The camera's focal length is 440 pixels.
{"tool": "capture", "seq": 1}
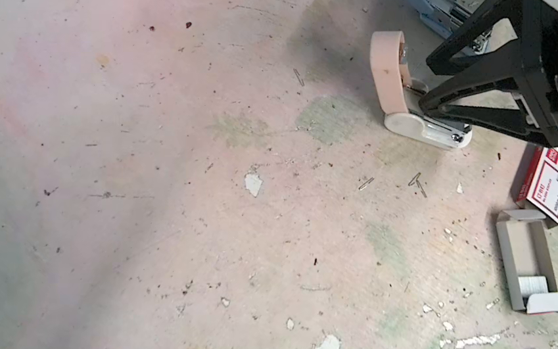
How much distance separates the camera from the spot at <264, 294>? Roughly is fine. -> about 0.25 meters
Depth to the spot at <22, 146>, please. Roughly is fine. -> about 0.24 meters
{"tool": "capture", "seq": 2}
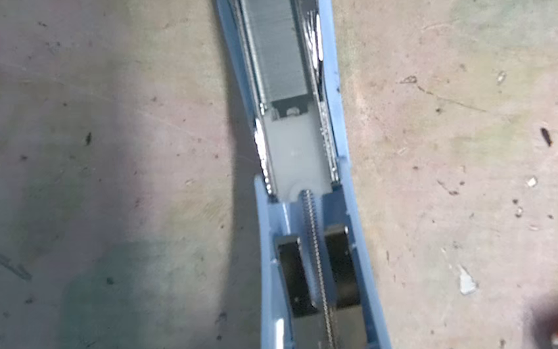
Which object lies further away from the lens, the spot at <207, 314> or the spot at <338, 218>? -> the spot at <207, 314>
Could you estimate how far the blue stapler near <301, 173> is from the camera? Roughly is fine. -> about 0.12 meters
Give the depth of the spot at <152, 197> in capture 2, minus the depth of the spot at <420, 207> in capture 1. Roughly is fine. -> -0.14 meters
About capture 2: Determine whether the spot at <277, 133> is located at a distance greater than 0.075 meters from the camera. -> yes
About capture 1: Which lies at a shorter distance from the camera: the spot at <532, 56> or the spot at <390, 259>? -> the spot at <532, 56>
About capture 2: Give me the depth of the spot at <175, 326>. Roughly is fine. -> about 0.14 meters
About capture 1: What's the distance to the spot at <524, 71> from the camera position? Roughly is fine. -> about 0.19 meters
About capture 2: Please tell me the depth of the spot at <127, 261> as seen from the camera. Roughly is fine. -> about 0.13 meters
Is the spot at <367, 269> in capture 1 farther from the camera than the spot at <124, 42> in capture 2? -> yes
